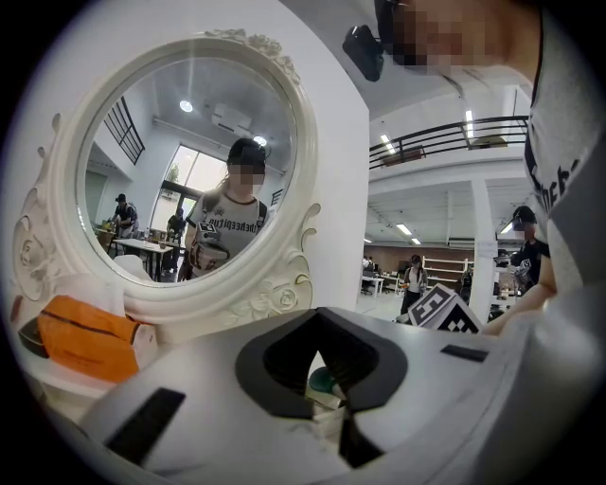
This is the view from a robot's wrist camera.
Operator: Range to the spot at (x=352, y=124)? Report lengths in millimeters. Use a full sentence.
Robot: The range from the camera to the spot at (x=352, y=124) is 466 mm.
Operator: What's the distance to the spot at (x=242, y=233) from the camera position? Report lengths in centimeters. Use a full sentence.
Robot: The estimated depth of the spot at (x=242, y=233) from the camera is 24.8 cm.
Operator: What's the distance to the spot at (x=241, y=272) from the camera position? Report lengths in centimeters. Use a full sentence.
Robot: The range from the camera to the spot at (x=241, y=272) is 22.7 cm.
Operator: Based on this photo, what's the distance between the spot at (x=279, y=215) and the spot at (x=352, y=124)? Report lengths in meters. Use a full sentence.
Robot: In the real scene, the spot at (x=279, y=215) and the spot at (x=352, y=124) are separated by 0.517 m, point to point.
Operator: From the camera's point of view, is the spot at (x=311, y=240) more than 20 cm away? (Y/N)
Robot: Y
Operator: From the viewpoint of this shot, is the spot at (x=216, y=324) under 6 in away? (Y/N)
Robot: N
